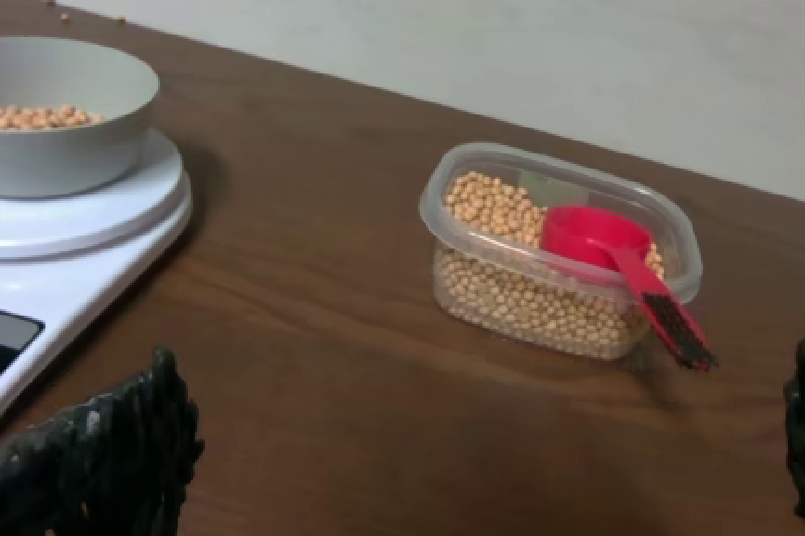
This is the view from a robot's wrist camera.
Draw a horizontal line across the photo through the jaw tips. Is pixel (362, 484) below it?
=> Yes.
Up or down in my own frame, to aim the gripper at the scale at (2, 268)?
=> Down.
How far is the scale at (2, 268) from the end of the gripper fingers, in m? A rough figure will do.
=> Around 0.30 metres.
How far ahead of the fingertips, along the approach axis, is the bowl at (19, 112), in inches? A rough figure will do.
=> Around 10 inches.
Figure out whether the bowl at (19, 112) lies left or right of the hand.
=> Left.
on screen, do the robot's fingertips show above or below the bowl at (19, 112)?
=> Below.
